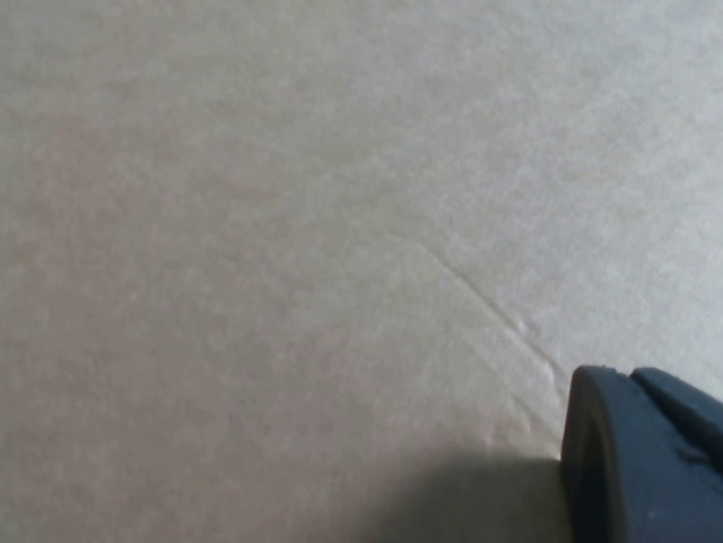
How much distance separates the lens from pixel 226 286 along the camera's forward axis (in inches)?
4.81

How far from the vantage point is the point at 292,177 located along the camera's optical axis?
13.9cm

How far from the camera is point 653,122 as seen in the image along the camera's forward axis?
0.551 feet

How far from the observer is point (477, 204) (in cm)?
14.3

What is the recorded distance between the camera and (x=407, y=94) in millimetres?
159

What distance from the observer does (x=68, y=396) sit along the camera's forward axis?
0.357 ft

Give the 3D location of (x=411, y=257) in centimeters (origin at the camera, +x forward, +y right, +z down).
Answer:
(13.2, 1.1, -0.5)

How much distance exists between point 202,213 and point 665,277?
94 millimetres

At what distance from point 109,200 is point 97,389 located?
0.038 metres

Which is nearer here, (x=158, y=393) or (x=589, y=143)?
(x=158, y=393)

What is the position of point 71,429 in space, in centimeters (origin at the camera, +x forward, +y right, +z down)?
(10.6, -4.3, 2.3)

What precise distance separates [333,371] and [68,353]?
4.4 centimetres

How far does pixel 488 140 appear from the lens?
154 mm

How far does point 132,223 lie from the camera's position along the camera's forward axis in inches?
5.02

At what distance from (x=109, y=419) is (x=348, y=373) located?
39mm

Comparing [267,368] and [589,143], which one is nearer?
[267,368]

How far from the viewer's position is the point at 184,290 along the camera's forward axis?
12.2 cm

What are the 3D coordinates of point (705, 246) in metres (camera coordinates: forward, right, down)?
(0.147, 0.075, -0.007)

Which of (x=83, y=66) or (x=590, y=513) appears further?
(x=83, y=66)

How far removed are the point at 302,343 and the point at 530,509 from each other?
0.047 metres

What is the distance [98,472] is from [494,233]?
8.5 centimetres
